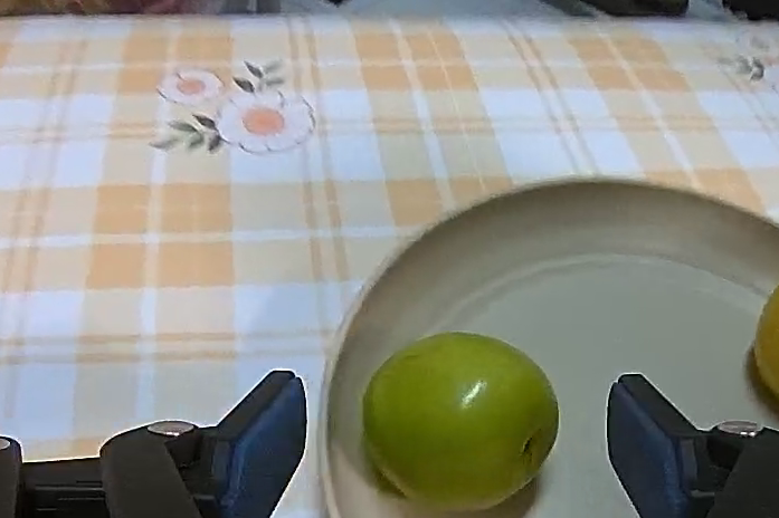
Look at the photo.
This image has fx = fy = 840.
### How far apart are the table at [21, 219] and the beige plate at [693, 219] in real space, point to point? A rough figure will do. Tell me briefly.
My estimate is 235 mm.

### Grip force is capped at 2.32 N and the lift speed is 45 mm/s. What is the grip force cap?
2.32 N

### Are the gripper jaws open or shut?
open

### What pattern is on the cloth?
checks with flowers

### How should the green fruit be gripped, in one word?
gently

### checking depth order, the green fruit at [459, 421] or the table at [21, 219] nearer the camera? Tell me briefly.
Should be the green fruit.

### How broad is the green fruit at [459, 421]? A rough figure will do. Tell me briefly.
It's about 49 mm across.

